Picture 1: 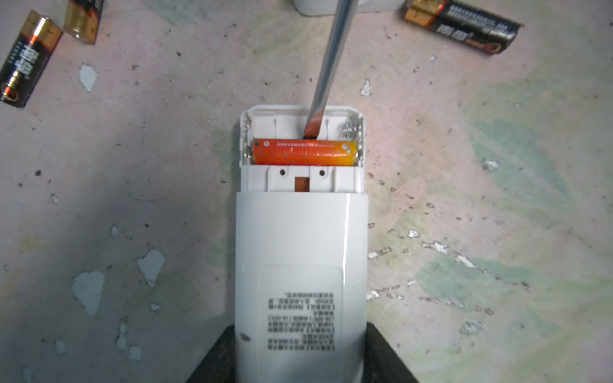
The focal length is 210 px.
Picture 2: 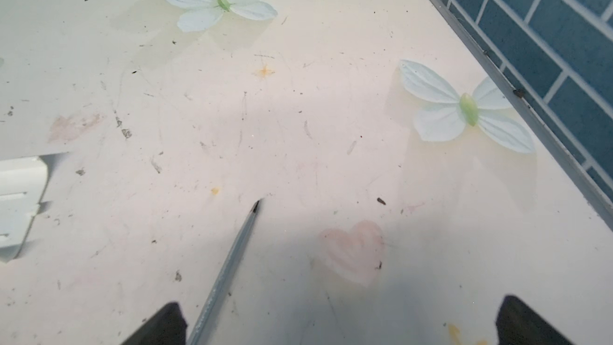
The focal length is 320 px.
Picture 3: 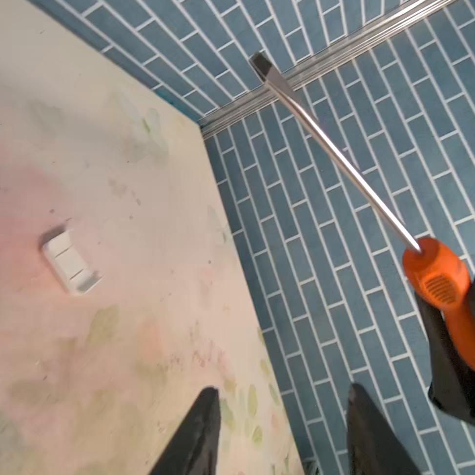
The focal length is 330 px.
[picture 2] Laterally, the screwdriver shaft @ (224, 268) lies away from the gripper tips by 2 in to the left.
